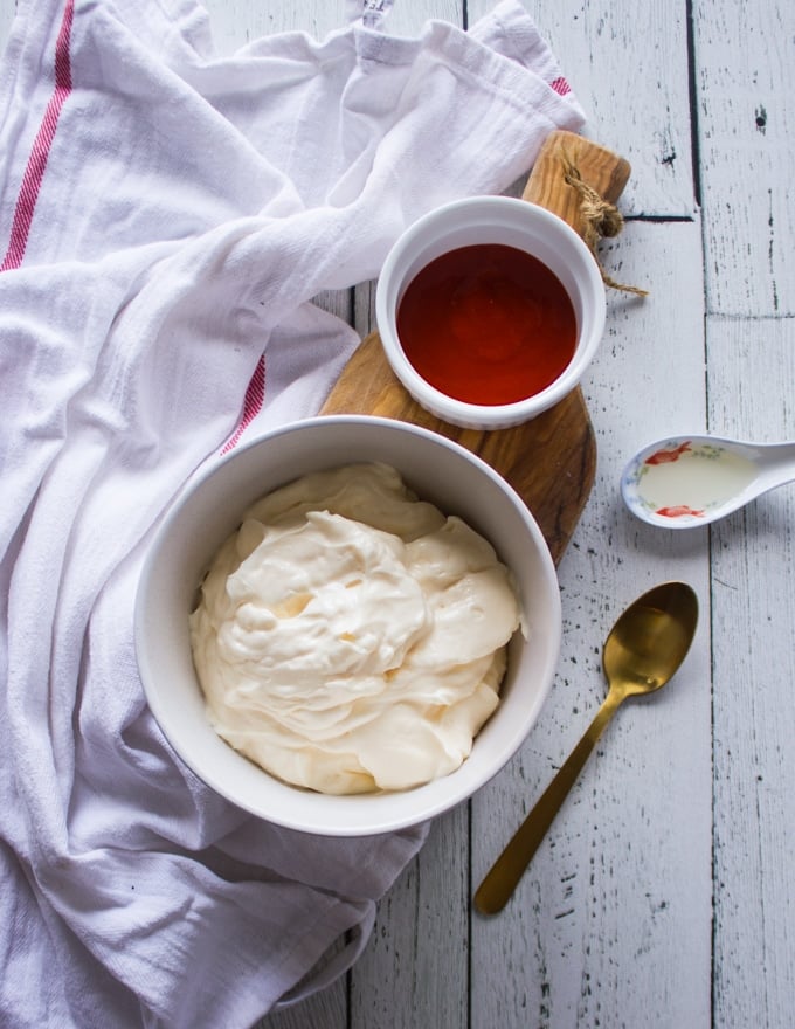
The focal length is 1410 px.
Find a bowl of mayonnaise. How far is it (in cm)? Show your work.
Location: (346, 626)
Opposite edges: (146, 689), (550, 559)
Span in pixels = sqrt((550 - 146)^2 + (689 - 559)^2) = 424 px
True span: about 14.6 cm
Distance from the camera = focal length * true span / span in pixels = 1410 * 14.6 / 424 = 48.6 cm
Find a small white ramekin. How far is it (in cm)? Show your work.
Location: (511, 234)
Opposite edges: (457, 423), (518, 201)
Span in pixels = sqrt((518 - 457)^2 + (423 - 201)^2) = 230 px
True span: about 8.8 cm
Distance from the camera = focal length * true span / span in pixels = 1410 * 8.8 / 230 = 53.9 cm
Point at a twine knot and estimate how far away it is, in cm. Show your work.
Location: (598, 223)
Opposite edges: (567, 158), (628, 292)
Span in pixels = sqrt((628 - 567)^2 + (292 - 158)^2) = 147 px
True span: about 5.8 cm
Distance from the camera = focal length * true span / span in pixels = 1410 * 5.8 / 147 = 55.6 cm
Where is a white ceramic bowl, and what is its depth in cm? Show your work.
Location: (223, 517)
Opposite edges: (143, 682), (543, 541)
Span in pixels = sqrt((543 - 143)^2 + (682 - 541)^2) = 424 px
True span: about 14.5 cm
Distance from the camera = focal length * true span / span in pixels = 1410 * 14.5 / 424 = 48.2 cm
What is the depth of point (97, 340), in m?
0.546
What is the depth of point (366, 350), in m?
0.557
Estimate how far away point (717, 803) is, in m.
0.585
